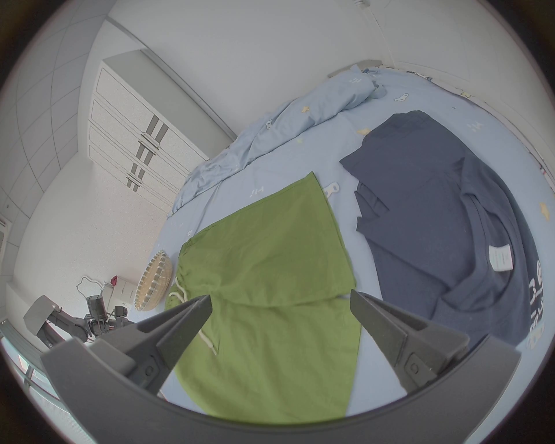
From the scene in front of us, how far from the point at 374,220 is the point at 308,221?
0.109 meters

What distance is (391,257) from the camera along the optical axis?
0.159 meters

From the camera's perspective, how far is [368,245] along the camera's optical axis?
0.190 meters

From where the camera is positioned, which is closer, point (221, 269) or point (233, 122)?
point (221, 269)

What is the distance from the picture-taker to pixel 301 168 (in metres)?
0.375

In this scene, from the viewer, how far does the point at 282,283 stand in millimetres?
206

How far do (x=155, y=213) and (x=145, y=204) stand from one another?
247 mm

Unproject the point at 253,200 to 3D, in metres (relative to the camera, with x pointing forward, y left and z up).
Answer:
(0.426, 0.067, 0.062)

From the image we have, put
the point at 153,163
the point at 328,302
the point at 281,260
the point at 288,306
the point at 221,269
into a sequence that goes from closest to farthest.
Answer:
the point at 328,302 < the point at 288,306 < the point at 281,260 < the point at 221,269 < the point at 153,163

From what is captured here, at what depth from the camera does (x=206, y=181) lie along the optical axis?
2.616 feet

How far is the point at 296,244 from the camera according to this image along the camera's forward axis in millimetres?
240

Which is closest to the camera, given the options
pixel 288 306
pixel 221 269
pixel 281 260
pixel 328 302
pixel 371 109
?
pixel 328 302

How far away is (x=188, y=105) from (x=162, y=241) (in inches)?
51.56

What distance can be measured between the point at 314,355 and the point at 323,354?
0.013 metres

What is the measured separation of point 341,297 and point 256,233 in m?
0.214

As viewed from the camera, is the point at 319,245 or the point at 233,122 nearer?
the point at 319,245

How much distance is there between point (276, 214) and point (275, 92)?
4.702 ft

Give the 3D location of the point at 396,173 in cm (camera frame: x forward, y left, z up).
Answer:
(20.3, -20.0, 8.1)

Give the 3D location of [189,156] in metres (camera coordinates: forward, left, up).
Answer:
(1.232, 0.827, 0.625)

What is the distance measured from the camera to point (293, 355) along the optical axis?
15.8cm

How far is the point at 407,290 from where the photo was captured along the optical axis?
0.414 ft

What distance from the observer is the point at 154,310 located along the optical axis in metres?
0.467

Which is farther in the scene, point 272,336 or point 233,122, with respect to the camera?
point 233,122
